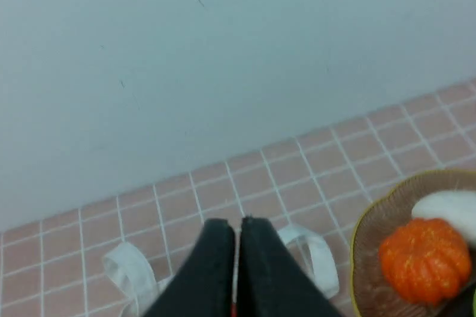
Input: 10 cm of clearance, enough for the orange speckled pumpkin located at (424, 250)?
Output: Yes.
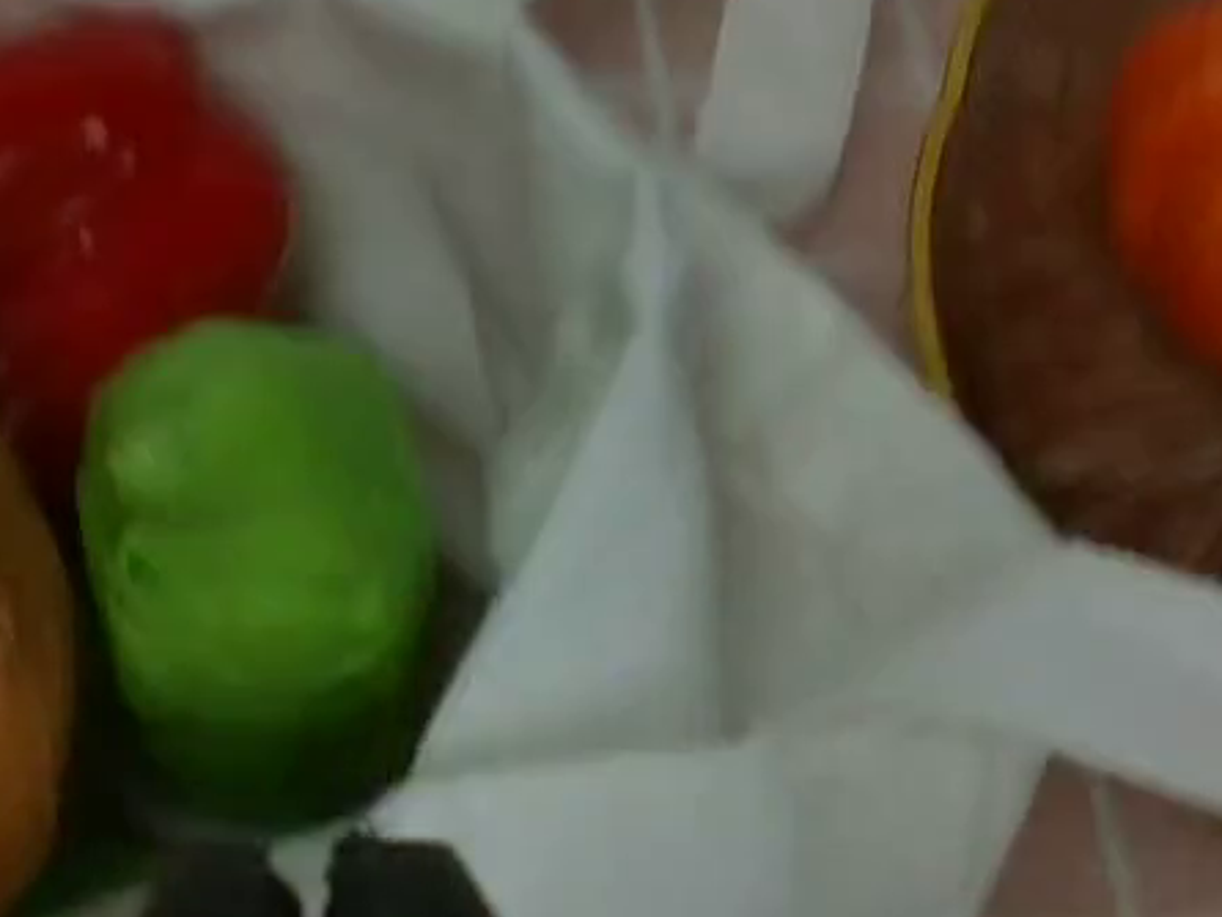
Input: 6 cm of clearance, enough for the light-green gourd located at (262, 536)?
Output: Yes.
